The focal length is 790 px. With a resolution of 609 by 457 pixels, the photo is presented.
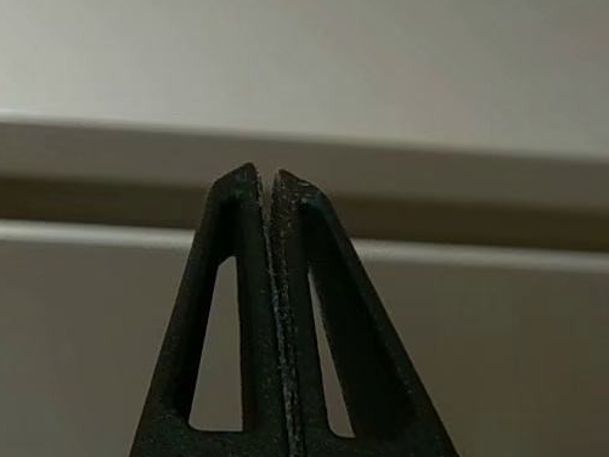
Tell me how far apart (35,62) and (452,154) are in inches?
5.59

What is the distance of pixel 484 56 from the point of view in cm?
30.6

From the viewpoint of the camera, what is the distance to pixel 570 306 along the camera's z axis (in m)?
0.325

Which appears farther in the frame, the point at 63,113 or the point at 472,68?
the point at 472,68

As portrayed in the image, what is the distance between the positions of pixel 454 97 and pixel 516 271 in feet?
0.234

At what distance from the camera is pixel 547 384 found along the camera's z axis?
0.364 m

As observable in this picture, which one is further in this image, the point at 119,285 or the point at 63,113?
the point at 119,285

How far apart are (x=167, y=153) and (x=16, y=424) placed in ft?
0.549

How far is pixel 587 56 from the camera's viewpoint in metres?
0.319

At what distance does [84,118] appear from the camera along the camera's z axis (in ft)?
0.795

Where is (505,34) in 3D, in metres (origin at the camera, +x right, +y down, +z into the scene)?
(0.077, -0.075, 0.319)

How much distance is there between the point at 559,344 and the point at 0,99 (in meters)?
0.242

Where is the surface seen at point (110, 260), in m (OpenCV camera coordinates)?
(-0.069, 0.012, 0.275)

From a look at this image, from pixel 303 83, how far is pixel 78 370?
150 mm

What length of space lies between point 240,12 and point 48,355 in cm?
15.5

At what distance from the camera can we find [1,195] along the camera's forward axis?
0.258 m

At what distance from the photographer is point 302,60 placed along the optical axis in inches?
11.15

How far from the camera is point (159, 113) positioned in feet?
0.819

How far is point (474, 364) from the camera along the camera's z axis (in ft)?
1.137

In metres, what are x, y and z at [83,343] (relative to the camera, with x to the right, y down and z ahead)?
(-0.088, 0.046, 0.306)
